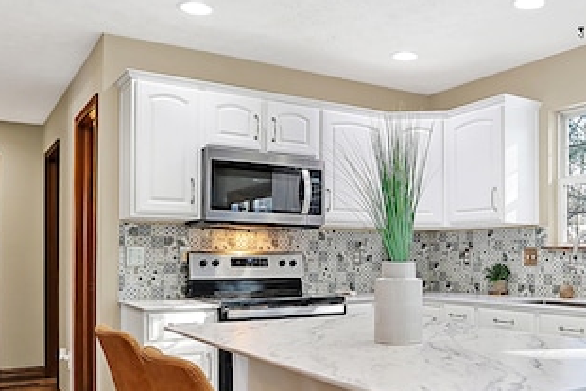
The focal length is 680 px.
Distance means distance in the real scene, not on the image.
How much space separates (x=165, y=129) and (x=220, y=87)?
16.9 inches

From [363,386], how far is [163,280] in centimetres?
316

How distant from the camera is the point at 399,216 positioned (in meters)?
1.96

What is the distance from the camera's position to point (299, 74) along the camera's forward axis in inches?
191

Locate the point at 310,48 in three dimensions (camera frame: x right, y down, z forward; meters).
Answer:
(0.13, -0.90, 4.35)

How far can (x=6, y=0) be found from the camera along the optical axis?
3.86m

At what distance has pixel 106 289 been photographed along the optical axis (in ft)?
13.6

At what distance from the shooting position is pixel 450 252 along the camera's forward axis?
508cm

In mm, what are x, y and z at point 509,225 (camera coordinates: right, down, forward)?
(1411, 192, 4316)

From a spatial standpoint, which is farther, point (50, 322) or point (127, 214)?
point (50, 322)

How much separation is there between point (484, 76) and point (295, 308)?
218cm

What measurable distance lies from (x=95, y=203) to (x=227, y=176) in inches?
36.7

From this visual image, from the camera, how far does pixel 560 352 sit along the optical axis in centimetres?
170

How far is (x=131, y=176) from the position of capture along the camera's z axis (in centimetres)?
402

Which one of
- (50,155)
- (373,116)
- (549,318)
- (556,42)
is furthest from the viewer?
(50,155)

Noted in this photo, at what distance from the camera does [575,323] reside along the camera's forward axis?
3.11 meters

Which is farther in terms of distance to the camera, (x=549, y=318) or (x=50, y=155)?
(x=50, y=155)

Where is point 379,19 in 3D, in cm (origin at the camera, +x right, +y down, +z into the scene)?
(48, -95, 380)

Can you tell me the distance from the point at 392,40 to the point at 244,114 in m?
1.00

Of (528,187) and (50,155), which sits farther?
(50,155)

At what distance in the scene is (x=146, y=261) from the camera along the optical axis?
430 centimetres

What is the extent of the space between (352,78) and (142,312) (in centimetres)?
230

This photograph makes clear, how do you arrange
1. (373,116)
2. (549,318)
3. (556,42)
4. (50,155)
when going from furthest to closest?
(50,155) > (373,116) > (556,42) > (549,318)
